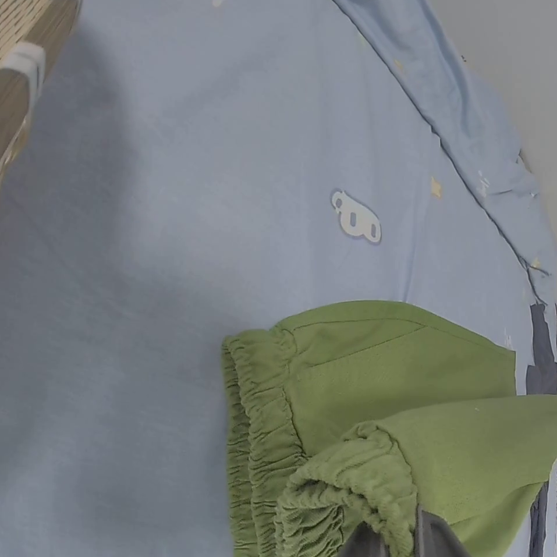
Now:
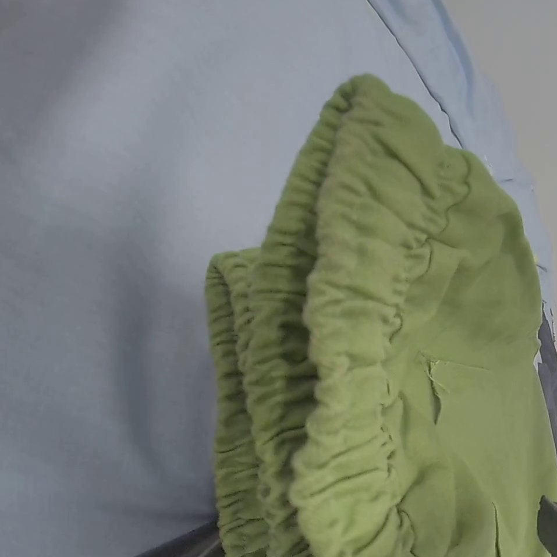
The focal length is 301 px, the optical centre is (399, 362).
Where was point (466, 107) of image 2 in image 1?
[461, 124]
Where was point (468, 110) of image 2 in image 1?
[463, 127]
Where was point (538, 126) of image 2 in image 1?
[555, 123]
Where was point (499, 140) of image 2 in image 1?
[496, 153]
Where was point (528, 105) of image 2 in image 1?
[544, 102]
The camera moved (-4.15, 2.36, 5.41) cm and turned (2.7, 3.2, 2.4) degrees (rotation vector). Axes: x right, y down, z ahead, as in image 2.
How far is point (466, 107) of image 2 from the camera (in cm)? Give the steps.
Match in image 1: (461, 124)
Lens distortion: too large to triangulate
Depth by eye ≈ 36.8 cm
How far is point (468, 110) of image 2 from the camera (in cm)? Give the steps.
Match in image 1: (463, 127)
Lens distortion: too large to triangulate
Depth by eye ≈ 37.2 cm
